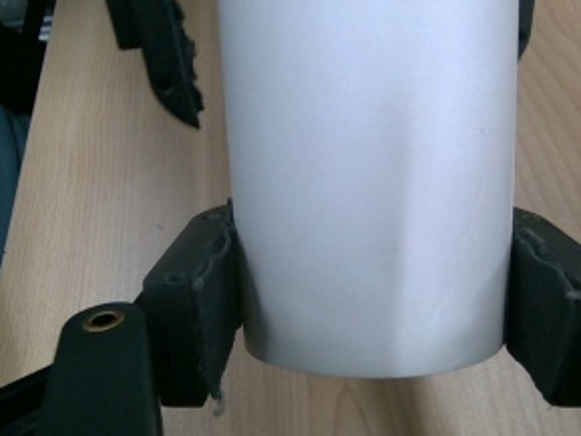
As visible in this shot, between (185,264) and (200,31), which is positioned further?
(200,31)

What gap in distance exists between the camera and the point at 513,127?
0.075 metres

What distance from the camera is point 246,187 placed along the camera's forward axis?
0.258 ft

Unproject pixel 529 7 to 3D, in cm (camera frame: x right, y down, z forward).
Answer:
(5.2, -4.6, 9.0)

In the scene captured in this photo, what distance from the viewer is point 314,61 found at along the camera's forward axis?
0.067 meters

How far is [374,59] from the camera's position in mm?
65

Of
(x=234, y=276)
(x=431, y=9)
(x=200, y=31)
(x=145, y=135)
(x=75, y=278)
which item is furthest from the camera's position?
(x=200, y=31)

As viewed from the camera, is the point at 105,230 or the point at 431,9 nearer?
the point at 431,9

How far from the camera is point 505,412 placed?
0.132 metres

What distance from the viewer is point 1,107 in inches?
10.34

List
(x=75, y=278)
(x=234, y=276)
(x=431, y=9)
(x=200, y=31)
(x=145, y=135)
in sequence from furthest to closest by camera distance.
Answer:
(x=200, y=31), (x=145, y=135), (x=75, y=278), (x=234, y=276), (x=431, y=9)

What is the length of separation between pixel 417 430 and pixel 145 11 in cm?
13.6

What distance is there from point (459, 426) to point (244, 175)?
109 millimetres

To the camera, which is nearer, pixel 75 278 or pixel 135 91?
pixel 75 278

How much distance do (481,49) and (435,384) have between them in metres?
0.110

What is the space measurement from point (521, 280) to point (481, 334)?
0.041 feet

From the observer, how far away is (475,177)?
7.0 cm

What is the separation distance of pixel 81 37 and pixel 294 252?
0.711ft

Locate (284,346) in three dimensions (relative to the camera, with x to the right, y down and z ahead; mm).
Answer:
(-1, 23, 77)

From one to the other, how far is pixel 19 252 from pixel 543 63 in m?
0.238

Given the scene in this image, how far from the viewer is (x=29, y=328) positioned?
167 mm

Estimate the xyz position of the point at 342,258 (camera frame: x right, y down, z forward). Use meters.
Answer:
(0.009, 0.006, 0.070)

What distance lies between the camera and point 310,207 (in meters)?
0.071
